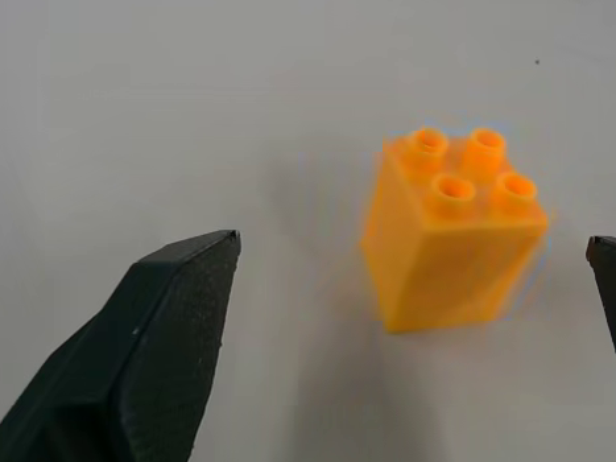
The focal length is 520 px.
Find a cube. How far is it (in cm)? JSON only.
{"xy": [455, 230], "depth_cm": 11.0}
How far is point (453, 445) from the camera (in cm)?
10.8
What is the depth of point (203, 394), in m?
0.08
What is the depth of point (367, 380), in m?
0.12
